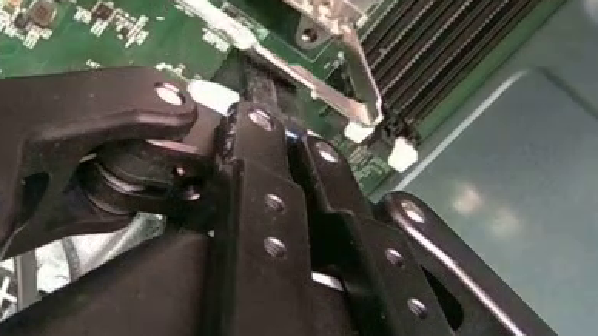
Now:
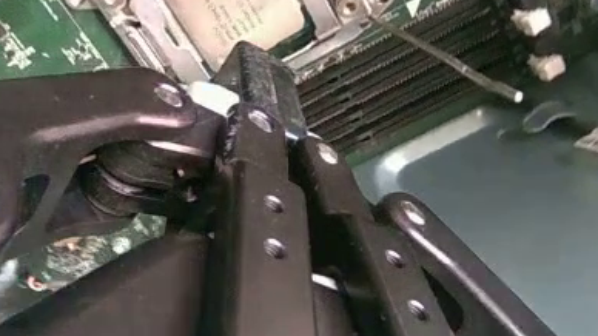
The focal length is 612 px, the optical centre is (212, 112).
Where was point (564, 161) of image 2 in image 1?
out of view
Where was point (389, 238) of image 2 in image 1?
on the gripper
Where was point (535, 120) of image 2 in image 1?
out of view
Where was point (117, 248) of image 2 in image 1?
hidden
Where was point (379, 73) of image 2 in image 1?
out of view
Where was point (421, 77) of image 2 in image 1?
out of view
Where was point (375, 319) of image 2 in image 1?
on the gripper
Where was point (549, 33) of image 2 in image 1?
out of view
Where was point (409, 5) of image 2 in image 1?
out of view
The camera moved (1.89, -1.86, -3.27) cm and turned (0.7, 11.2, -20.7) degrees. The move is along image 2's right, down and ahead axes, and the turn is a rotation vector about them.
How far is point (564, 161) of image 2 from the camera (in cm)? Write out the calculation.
Match in image 1: out of view, so can't triangulate
Depth: about 21.0 cm
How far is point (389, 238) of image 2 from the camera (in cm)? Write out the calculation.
Match in image 1: it moves with the camera, so can't triangulate
Depth: about 9.8 cm
